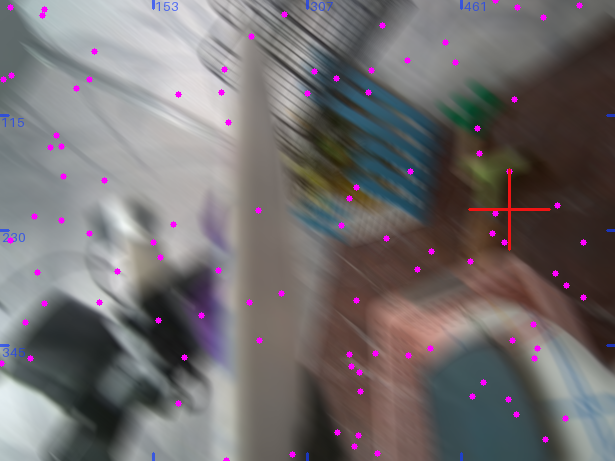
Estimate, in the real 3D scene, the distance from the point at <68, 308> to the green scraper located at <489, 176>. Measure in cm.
51.8
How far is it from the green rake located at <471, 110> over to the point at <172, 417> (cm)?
91.5
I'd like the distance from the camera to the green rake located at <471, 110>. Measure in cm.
48.5
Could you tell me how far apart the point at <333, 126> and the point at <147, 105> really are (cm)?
58.0
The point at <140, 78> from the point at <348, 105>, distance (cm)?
57.0
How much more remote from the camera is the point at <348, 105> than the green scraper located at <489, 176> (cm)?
10.5
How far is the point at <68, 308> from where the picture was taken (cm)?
20.7
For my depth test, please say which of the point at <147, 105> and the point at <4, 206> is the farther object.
point at <147, 105>
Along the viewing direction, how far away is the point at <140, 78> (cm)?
65.7
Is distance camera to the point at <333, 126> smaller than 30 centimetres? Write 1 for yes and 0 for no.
0
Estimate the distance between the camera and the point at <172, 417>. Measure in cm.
63.1
